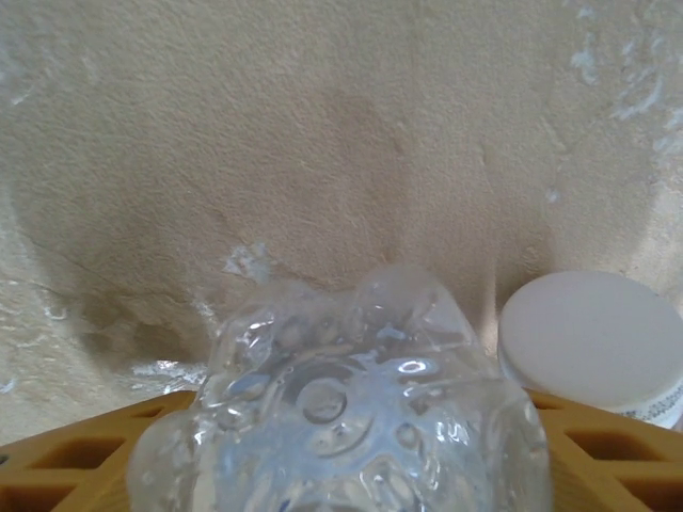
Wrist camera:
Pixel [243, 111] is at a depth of 7.1 cm.
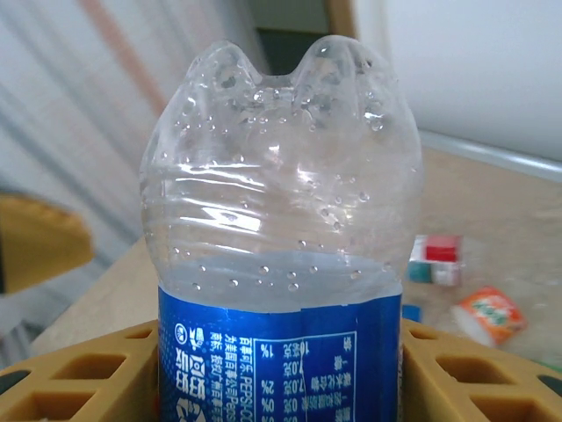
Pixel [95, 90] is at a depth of 61.3 cm.
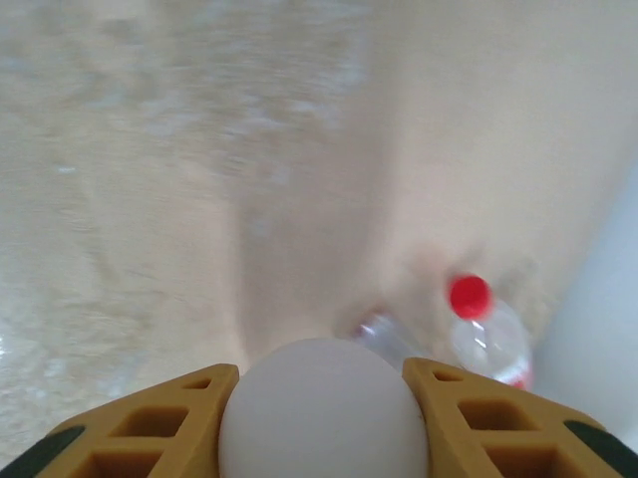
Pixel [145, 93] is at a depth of 12.2 cm.
